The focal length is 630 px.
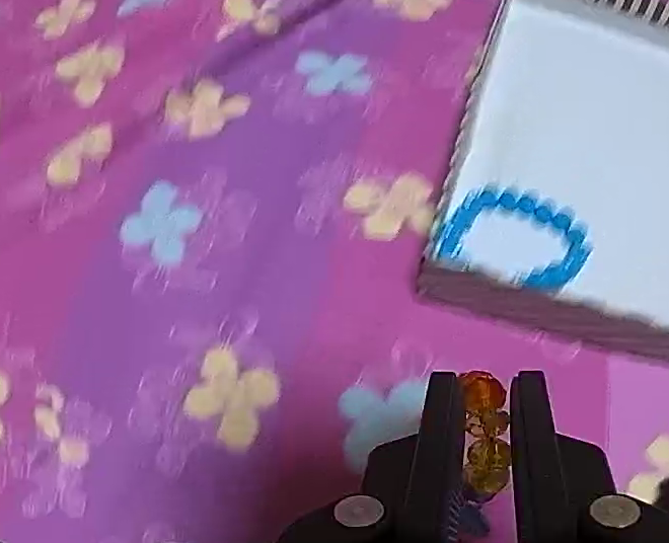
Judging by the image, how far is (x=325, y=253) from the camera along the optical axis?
0.911 ft

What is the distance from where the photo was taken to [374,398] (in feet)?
0.808

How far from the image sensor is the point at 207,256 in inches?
10.89

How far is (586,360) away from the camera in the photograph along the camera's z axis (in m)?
0.252

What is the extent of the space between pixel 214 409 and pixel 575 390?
0.149m

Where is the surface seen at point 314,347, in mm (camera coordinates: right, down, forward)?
(-9, 31, 256)

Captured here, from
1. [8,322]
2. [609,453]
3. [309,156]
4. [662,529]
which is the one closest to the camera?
[662,529]

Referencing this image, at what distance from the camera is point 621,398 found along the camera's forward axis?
243 mm

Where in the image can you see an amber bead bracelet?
(482, 438)

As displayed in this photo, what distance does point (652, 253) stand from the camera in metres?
0.274

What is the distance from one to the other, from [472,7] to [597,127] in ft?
0.389

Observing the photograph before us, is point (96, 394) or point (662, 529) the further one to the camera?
point (96, 394)

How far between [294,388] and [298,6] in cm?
21.9

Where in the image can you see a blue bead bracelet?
(516, 240)

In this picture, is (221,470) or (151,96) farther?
(151,96)

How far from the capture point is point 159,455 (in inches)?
9.24

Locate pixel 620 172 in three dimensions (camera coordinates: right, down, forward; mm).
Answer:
(148, -51, 297)

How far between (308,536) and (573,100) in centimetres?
31.2

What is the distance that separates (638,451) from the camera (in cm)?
23.1
